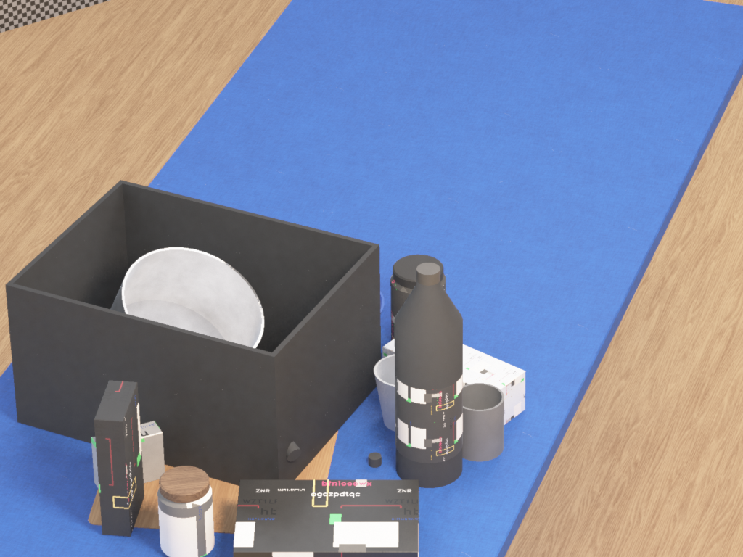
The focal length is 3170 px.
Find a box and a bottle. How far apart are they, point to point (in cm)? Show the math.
Box: pixel (327, 518), depth ≈ 397.8 cm
Bottle: pixel (429, 384), depth ≈ 405.2 cm
Gap across the image ≈ 21.1 cm
Depth gap = 405.2 − 397.8 = 7.4 cm
Total distance = √(gap across the image² + depth gap²) = √(21.1² + 7.4²) = 22.4 cm
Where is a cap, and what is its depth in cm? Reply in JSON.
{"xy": [374, 460], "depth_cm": 417.3}
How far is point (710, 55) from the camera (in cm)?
513.6
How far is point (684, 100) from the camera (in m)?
5.011
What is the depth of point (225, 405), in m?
4.088
